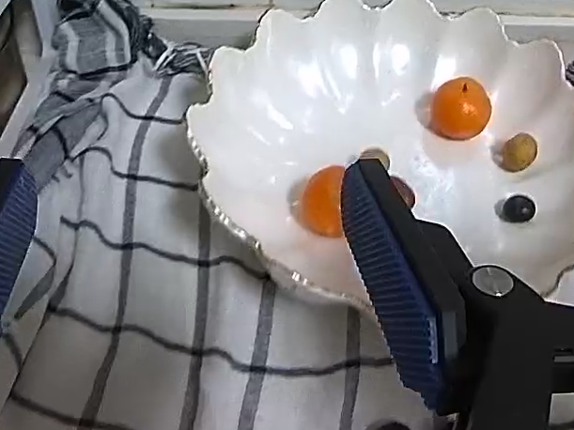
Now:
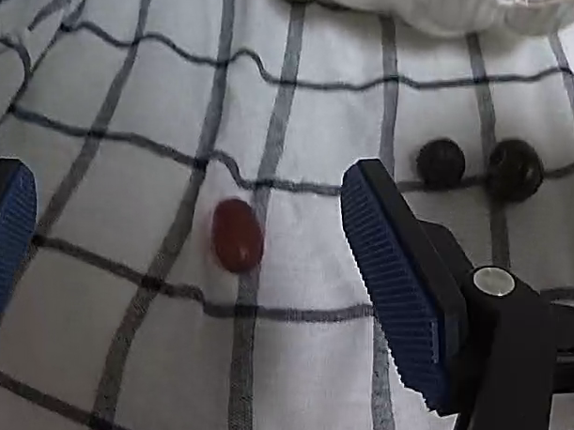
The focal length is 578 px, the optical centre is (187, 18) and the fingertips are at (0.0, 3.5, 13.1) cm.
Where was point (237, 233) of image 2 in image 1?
out of view
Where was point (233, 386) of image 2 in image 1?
out of view
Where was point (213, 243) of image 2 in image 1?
out of view
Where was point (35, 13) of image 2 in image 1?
[20, 302]
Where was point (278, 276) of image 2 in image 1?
out of view
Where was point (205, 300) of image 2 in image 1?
out of view
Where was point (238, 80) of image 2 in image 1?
[209, 379]
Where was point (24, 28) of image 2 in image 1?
[12, 318]
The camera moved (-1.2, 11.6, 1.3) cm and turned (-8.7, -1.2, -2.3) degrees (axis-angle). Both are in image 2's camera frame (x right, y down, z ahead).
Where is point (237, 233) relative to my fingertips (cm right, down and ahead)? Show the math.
Same point in image 1: out of view, so can't triangulate
Estimated depth ≈ 20.7 cm
Right of the camera ≈ 1.9 cm
Down from the camera ≈ 8.1 cm
From the fingertips = (right, down, depth) − fingertips = (1.9, 8.1, 20.7) − (0.0, 3.5, 13.1) = (1.9, 4.6, 7.6) cm
Is that point where the fingertips would close? no
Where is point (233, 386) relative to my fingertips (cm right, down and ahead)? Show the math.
Same point in image 1: out of view, so can't triangulate
Estimated depth ≈ 17.1 cm
Right of the camera ≈ 1.6 cm
Down from the camera ≈ 12.8 cm
From the fingertips = (right, down, depth) − fingertips = (1.6, 12.8, 17.1) − (0.0, 3.5, 13.1) = (1.6, 9.3, 4.0) cm
Is that point where the fingertips would close? no
